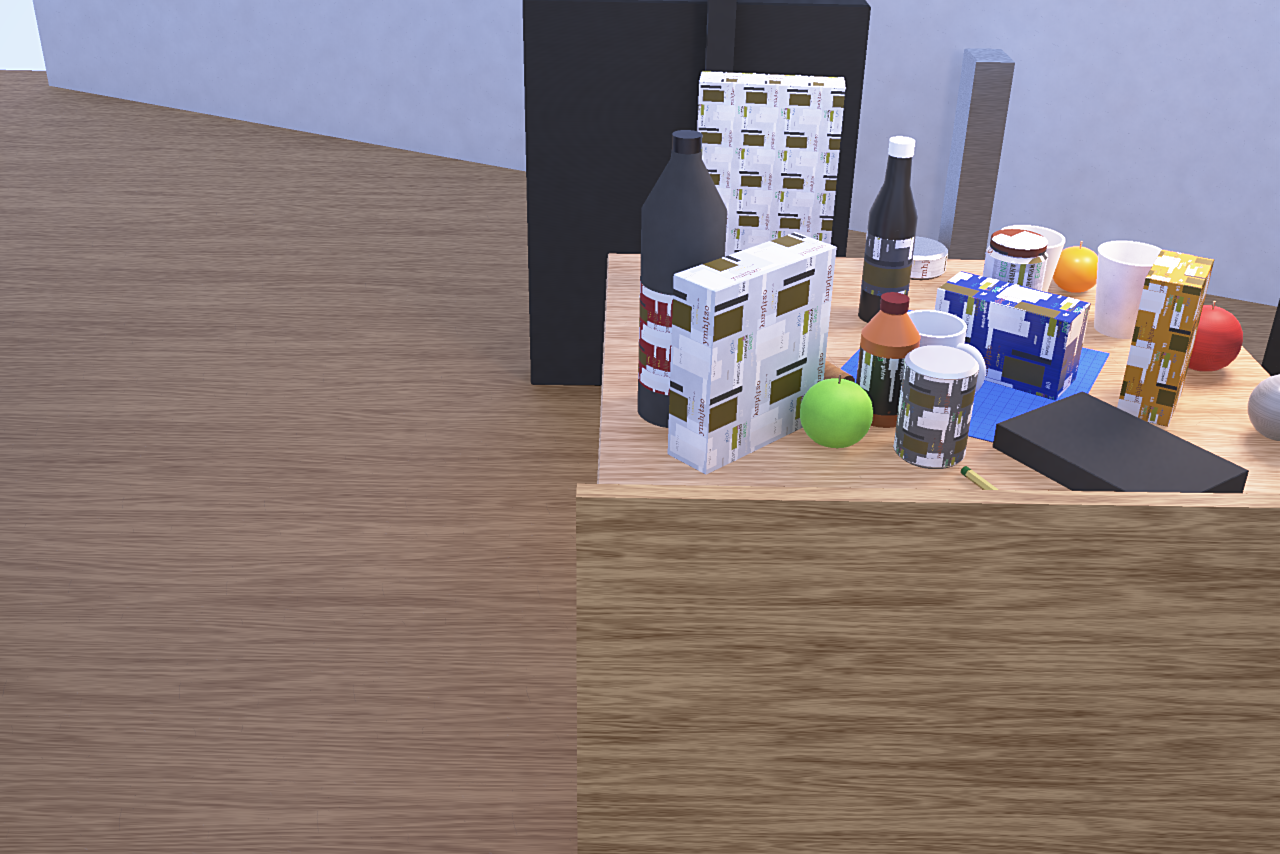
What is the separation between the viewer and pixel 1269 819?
1.174 meters

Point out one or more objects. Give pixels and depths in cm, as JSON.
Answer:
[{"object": "bottle", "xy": [890, 232], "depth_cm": 161.2}, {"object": "cup", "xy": [1121, 285], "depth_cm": 161.7}]

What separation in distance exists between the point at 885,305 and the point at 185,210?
135.22 inches

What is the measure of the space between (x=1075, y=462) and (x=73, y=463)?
2281mm

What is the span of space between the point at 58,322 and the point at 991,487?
2.925 metres

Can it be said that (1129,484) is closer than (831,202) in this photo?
Yes

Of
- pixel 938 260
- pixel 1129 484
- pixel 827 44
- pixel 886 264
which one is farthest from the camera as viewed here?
pixel 827 44

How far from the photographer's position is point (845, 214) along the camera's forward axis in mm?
3038

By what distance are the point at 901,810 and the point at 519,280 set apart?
2834mm

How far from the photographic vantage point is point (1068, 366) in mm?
1501

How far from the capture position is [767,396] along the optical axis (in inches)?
53.76

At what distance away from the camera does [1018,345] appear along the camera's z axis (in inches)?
58.98

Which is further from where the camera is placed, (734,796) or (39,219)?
(39,219)

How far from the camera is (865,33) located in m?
2.842

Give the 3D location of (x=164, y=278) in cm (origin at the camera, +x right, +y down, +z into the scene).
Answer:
(-136.6, -42.7, 379.3)

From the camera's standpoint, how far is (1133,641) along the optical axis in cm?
107.8

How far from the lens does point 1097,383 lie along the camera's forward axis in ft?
5.064

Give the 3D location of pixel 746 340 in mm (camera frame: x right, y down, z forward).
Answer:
(105, -86, 1306)
